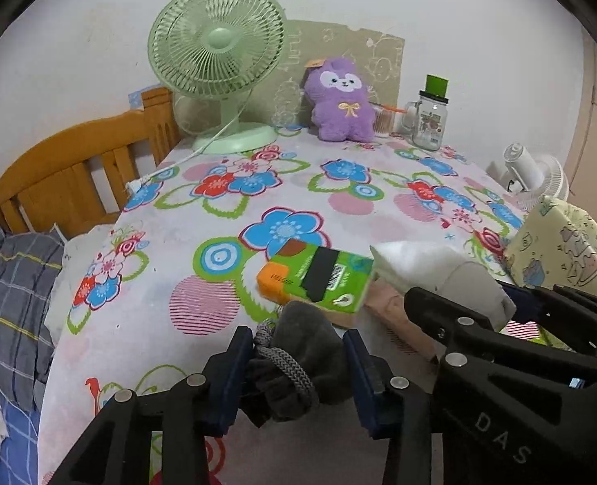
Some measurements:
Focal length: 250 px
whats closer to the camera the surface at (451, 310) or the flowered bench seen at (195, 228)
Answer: The surface at (451, 310), it seems.
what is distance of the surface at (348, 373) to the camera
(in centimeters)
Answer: 9.7 centimeters.
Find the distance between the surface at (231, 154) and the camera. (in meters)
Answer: About 0.419 meters.
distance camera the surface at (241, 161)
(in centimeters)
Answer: It's about 39.0 centimeters away.
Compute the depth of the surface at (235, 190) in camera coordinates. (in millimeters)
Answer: The camera is 313 millimeters from the surface at (235, 190).
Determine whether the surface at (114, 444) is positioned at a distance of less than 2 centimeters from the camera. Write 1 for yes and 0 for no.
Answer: 0
